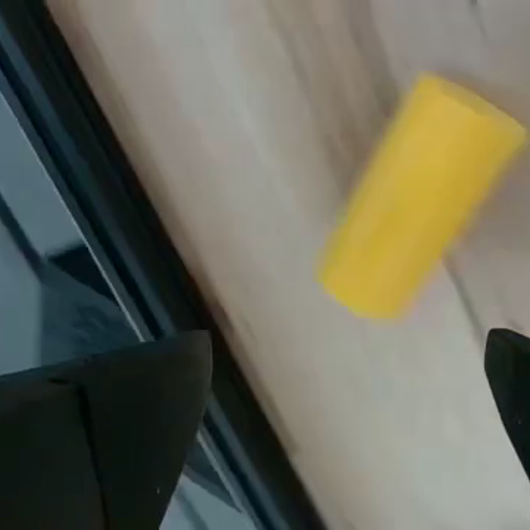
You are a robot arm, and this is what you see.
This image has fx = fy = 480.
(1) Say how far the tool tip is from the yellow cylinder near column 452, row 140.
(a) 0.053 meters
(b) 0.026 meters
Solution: a
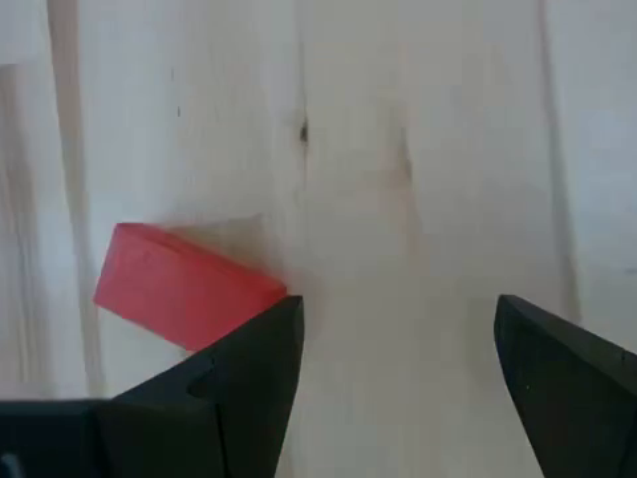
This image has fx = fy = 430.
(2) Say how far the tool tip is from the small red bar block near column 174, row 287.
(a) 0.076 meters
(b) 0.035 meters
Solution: a
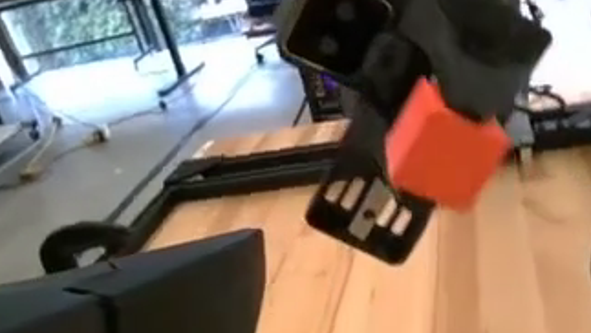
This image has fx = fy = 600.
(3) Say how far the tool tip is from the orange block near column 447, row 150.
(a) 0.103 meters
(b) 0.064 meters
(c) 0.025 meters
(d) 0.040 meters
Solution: a
